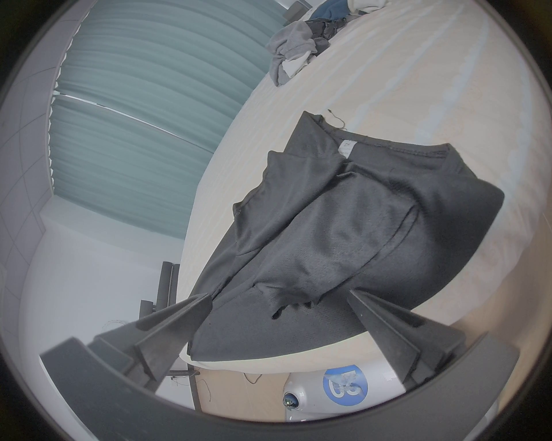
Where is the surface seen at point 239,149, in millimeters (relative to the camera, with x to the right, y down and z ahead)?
(-135, -262, 509)

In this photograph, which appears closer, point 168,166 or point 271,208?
point 271,208

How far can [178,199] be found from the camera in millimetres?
1813

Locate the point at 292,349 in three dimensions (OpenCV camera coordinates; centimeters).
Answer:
(1.7, 13.0, 12.0)

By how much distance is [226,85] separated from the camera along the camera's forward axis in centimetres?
108.2

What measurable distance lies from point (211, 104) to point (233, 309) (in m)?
1.702

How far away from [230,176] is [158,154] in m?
1.564

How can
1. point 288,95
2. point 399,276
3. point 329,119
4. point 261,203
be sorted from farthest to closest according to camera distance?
point 288,95 → point 261,203 → point 329,119 → point 399,276

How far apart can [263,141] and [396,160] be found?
11.91 inches

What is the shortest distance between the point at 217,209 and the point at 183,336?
445 mm

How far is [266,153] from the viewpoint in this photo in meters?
0.293

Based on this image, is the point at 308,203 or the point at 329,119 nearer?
the point at 308,203

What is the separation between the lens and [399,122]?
0.317 ft

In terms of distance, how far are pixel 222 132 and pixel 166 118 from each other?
0.614 m

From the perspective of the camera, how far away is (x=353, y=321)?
9.0 centimetres

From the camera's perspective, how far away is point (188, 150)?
1.430 m

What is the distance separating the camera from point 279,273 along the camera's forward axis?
0.138m

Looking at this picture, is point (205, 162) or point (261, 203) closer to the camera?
point (261, 203)

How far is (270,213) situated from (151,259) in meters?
2.493

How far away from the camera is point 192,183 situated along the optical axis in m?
1.729

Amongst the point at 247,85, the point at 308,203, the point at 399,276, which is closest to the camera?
the point at 399,276

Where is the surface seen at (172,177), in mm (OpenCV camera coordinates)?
(-1276, -523, 1573)

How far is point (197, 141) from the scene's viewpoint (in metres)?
1.396
